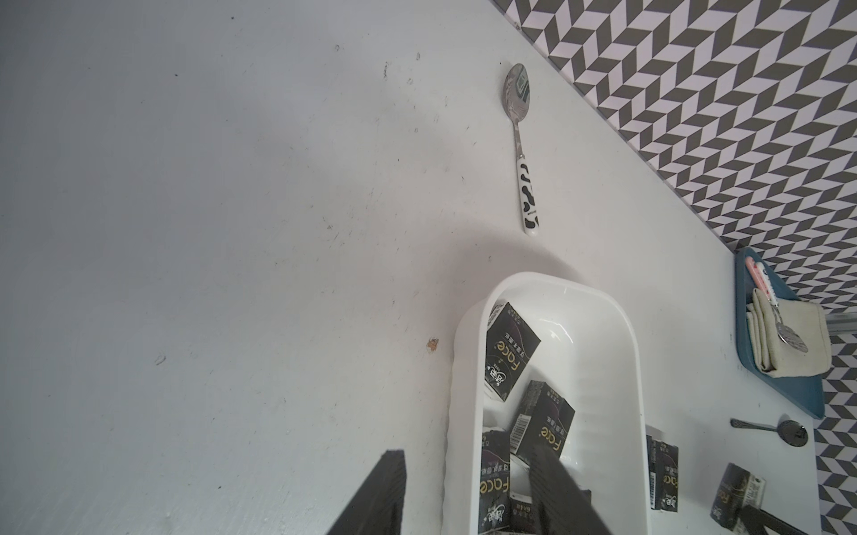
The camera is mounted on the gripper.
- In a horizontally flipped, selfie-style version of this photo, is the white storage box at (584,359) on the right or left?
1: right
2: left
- 2
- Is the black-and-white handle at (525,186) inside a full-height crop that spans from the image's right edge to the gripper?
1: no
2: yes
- 2
